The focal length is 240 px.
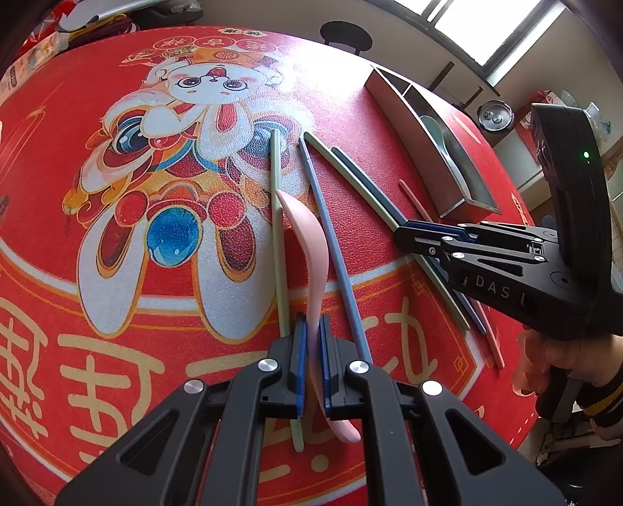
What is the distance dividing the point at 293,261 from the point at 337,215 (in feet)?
0.171

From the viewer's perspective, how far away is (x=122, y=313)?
3.81 inches

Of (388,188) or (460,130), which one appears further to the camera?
(460,130)

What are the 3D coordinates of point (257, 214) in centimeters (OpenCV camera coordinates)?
(-3.3, -2.8, 14.9)

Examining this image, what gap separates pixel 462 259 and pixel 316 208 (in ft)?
0.339

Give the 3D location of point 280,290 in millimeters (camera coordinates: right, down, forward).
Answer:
(-16, 18, 133)

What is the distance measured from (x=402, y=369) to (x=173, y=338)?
0.462 feet

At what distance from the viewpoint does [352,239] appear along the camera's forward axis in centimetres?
16.8

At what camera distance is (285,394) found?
0.070m

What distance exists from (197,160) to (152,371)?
0.462ft

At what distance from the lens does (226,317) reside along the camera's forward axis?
11.9 cm

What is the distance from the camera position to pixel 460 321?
174 mm

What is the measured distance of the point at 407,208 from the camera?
0.679 ft

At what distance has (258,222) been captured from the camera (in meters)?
0.147

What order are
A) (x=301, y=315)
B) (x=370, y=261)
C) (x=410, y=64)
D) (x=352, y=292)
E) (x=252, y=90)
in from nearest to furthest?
(x=301, y=315) < (x=352, y=292) < (x=370, y=261) < (x=252, y=90) < (x=410, y=64)

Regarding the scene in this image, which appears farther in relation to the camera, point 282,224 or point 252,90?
point 252,90

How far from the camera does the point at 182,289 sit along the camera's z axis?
115 mm

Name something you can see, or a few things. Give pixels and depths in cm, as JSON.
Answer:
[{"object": "pink spoon", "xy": [307, 241], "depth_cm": 12.1}]
